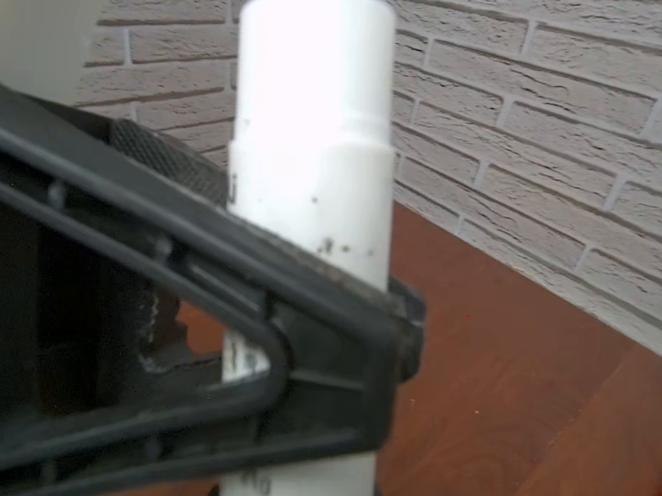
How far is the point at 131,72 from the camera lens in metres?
0.59

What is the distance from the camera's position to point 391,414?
0.171 ft

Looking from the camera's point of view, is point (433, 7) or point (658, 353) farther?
point (433, 7)

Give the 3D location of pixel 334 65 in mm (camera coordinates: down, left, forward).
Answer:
(-21, 0, 57)

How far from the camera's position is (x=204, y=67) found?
668 millimetres

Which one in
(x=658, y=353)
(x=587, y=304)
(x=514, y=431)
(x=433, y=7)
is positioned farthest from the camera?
(x=433, y=7)

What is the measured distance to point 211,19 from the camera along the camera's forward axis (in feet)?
2.10

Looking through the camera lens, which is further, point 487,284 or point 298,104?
point 487,284

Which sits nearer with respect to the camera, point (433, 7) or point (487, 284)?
point (487, 284)

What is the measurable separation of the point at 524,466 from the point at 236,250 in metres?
0.46

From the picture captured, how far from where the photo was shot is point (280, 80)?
5.8 cm

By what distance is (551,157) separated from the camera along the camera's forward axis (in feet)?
2.16

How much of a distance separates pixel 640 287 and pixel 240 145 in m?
0.69

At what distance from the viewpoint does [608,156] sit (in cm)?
61.1

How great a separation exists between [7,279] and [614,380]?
0.61 metres

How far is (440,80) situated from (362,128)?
0.75m

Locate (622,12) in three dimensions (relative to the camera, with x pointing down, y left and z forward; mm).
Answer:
(-256, -335, 561)

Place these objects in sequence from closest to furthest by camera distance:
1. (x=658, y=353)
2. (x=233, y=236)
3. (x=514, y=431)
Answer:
1. (x=233, y=236)
2. (x=514, y=431)
3. (x=658, y=353)

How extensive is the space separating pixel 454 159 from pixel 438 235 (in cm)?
12.1

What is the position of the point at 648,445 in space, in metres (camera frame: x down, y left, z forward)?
(0.180, -0.305, 0.470)

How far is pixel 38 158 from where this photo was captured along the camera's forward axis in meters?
0.05

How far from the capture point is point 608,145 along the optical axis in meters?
0.61

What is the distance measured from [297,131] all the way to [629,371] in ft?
2.04
